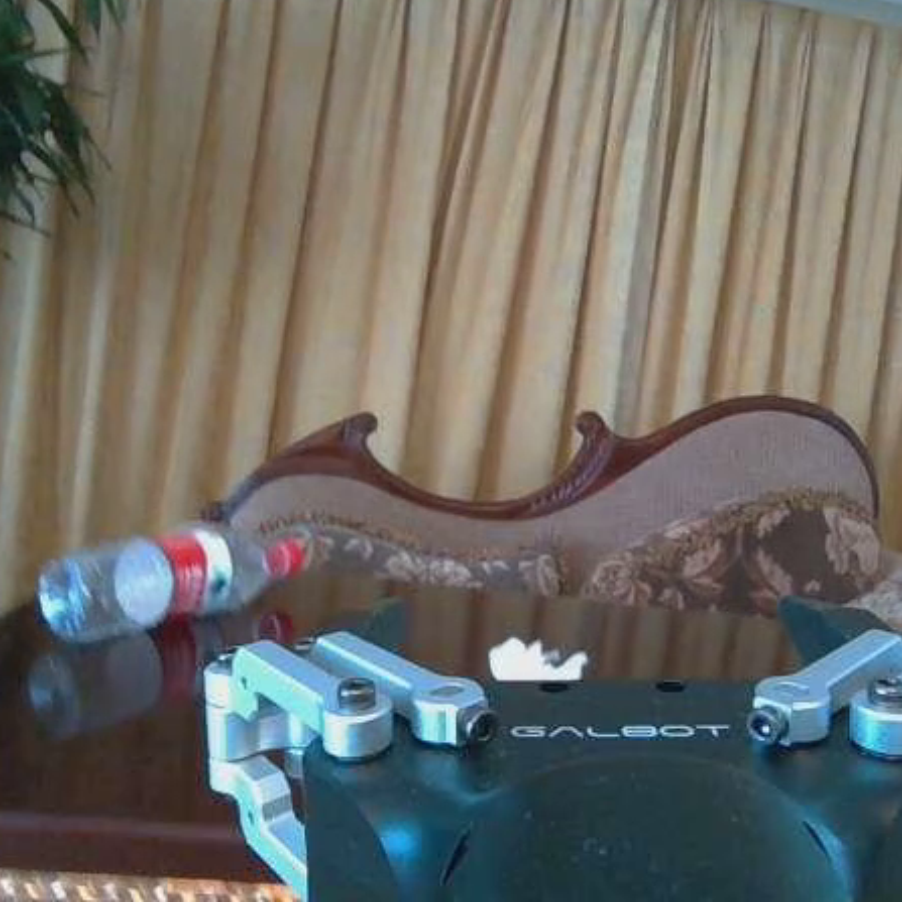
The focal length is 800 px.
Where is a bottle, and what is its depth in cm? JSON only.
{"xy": [160, 578], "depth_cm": 56.2}
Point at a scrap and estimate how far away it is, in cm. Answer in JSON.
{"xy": [537, 660], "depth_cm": 54.0}
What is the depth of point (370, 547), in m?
1.696
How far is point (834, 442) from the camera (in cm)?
207.2
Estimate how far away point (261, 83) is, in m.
2.337
